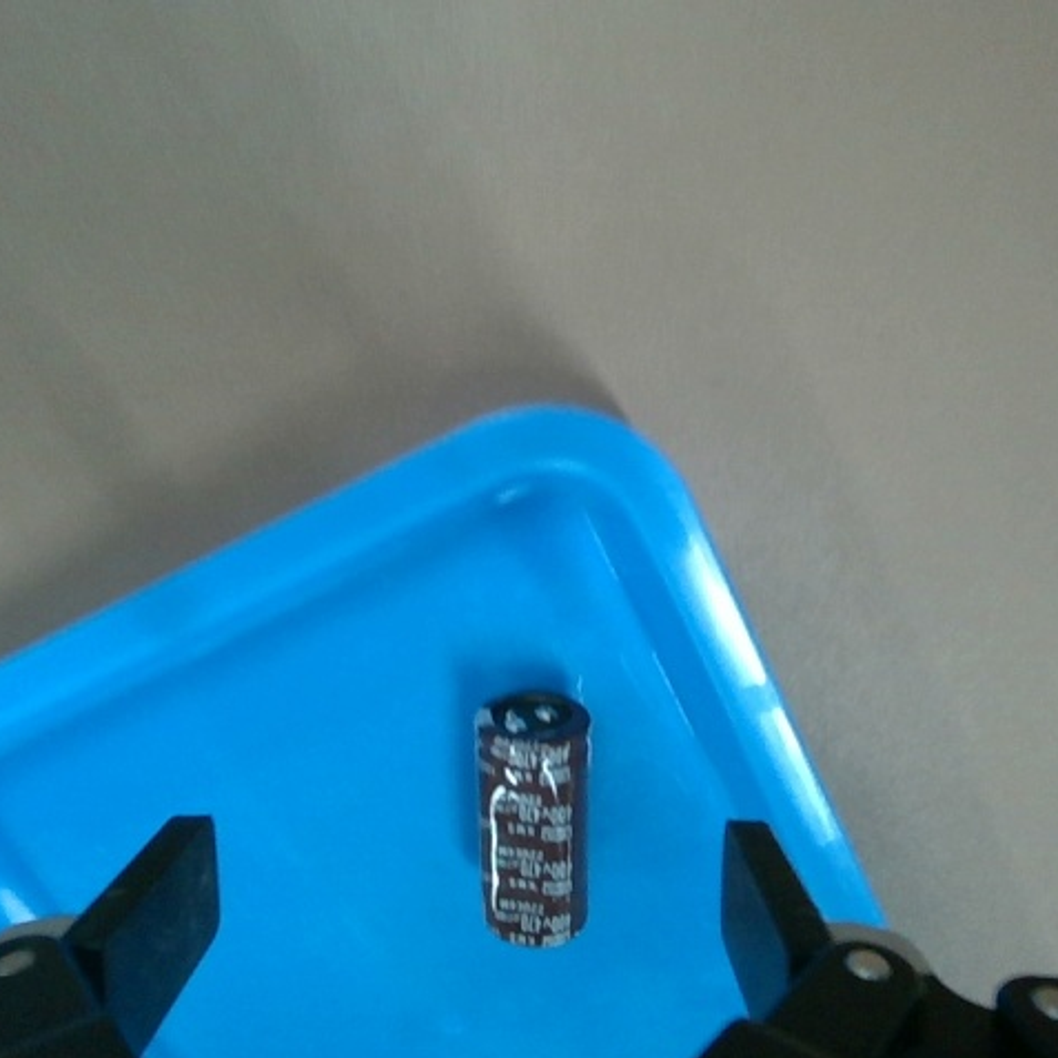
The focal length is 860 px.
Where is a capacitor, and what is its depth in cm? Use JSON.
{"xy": [535, 819], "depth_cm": 21.4}
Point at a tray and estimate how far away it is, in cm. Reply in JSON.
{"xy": [251, 733], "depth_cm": 23.8}
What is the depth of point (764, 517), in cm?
22.5
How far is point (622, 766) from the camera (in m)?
0.241
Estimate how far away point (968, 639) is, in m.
0.234
